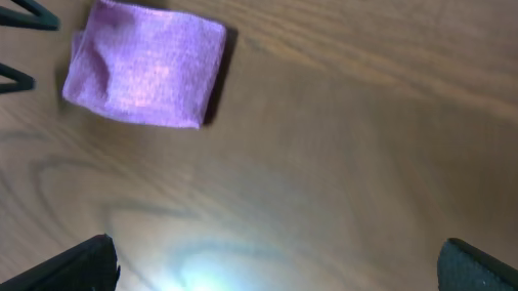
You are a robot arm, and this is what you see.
Is the cloth @ (147, 50) located at the right of the gripper, in this picture? Reply YES or NO.
NO
How far does the hand need to go straight ahead to be even with the cloth @ (147, 50)?
The cloth @ (147, 50) lies ahead of the gripper tips, along the gripper axis, by 27.0 centimetres.
